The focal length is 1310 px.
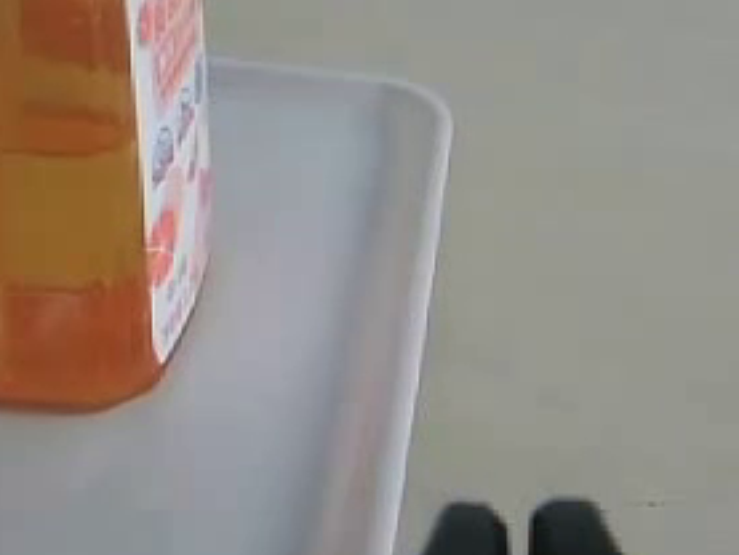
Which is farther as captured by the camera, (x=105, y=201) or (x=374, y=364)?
(x=374, y=364)

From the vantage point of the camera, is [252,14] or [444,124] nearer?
[444,124]

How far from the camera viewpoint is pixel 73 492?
35.0cm

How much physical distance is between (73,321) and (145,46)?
7.9cm

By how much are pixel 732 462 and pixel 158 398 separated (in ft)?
0.528

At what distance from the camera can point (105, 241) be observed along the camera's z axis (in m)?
0.335

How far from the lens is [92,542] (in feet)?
1.106

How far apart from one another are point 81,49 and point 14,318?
8.2 cm

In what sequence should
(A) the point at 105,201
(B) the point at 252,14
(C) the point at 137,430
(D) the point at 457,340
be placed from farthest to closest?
(B) the point at 252,14, (D) the point at 457,340, (C) the point at 137,430, (A) the point at 105,201

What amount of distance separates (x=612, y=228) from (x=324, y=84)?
5.04 inches

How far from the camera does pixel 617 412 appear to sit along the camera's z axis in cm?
37.7

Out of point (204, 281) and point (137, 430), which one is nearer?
point (137, 430)

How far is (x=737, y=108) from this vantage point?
51.5 centimetres

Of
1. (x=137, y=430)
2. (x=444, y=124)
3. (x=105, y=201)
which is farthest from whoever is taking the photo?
(x=444, y=124)

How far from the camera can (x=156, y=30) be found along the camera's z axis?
319 mm

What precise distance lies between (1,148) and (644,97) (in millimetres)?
283

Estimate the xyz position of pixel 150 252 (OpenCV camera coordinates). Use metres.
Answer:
(-0.055, -0.007, 0.345)

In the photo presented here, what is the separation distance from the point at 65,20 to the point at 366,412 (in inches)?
5.44

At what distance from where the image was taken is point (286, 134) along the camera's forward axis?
1.589 feet

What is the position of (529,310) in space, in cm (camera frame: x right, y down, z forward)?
(5.0, 1.1, 41.1)

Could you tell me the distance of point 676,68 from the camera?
0.538 meters

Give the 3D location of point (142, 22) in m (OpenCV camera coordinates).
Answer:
(-0.051, -0.058, 0.309)

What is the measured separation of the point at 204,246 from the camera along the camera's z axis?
1.336ft
